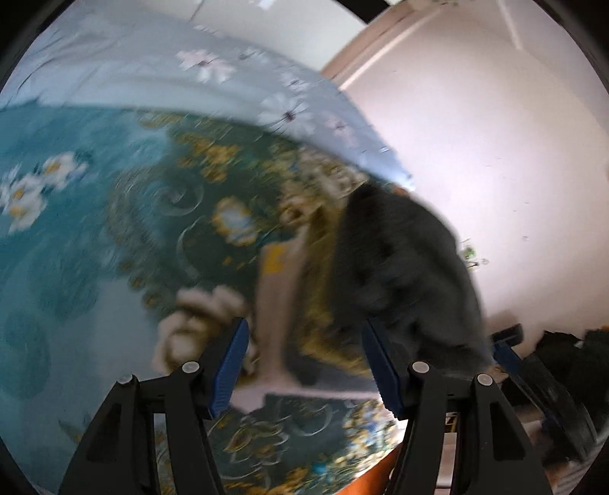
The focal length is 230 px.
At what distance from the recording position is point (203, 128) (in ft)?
1.237

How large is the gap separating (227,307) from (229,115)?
41.6cm

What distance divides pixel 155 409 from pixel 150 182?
1.044 ft

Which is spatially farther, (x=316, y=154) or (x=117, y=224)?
(x=316, y=154)

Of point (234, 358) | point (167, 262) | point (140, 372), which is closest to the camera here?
point (234, 358)

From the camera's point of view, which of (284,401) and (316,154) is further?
(316,154)

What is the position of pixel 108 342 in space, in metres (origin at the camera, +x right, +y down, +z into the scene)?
(-0.200, 0.084, 0.168)

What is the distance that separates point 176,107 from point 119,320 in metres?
0.404

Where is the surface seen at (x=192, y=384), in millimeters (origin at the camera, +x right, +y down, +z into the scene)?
(-39, 43, 68)

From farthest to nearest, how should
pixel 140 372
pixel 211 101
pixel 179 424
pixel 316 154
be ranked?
pixel 316 154, pixel 211 101, pixel 140 372, pixel 179 424

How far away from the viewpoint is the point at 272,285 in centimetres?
26.7

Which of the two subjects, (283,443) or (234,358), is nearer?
(234,358)

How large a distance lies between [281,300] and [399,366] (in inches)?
7.15

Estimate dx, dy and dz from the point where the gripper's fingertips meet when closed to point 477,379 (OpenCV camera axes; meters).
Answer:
(0.067, 0.011, -0.068)

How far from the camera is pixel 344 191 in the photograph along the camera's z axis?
578mm

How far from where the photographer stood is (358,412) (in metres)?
0.309

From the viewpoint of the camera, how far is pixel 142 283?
22.0 cm

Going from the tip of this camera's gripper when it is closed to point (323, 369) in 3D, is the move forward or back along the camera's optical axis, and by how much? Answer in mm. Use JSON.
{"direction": "forward", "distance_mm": 83}

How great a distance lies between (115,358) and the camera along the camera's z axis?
6.54 inches

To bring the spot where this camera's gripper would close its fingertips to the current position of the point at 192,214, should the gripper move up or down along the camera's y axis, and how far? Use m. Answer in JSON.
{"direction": "up", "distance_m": 0.100}

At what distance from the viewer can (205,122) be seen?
1.262 ft

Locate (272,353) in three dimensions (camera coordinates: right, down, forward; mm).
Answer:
(-31, 96, 229)

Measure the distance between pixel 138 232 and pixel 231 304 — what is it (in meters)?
0.152

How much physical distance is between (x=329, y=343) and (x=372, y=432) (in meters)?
0.259

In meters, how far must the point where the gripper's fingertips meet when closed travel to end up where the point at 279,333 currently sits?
0.110

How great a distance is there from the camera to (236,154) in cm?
40.1

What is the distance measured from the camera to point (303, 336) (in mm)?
198
